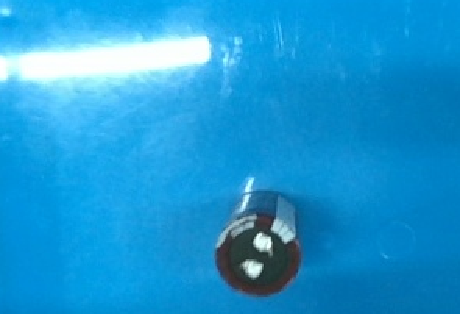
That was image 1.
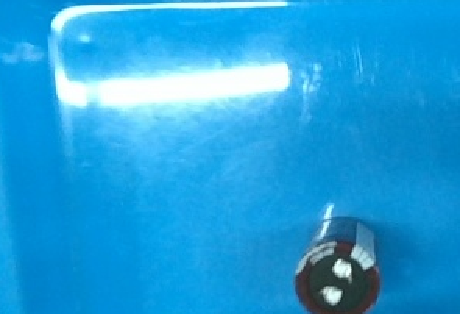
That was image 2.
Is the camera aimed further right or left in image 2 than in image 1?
left

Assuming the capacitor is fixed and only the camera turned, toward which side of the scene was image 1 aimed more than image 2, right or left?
right

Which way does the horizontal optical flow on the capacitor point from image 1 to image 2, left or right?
right

